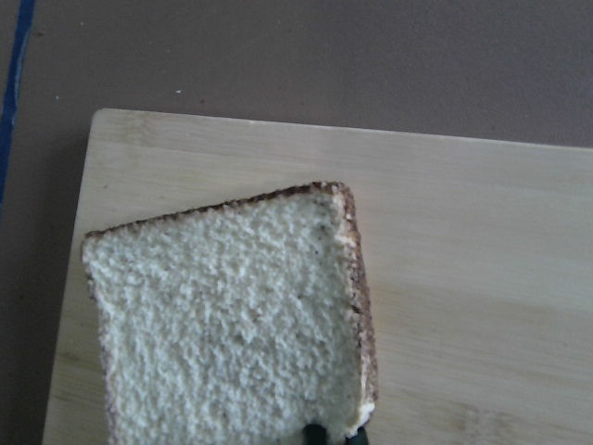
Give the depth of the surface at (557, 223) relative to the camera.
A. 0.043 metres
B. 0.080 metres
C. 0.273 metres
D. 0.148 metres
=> D.
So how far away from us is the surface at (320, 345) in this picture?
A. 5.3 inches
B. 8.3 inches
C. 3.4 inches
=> A.
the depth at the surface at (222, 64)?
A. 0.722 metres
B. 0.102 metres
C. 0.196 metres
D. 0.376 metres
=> C.
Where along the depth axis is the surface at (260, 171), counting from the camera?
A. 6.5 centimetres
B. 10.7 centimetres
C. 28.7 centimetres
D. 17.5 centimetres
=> D.
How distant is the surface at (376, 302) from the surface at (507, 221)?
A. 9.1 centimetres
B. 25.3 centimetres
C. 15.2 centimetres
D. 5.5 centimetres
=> D.
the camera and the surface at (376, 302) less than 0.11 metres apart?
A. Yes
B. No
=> B.
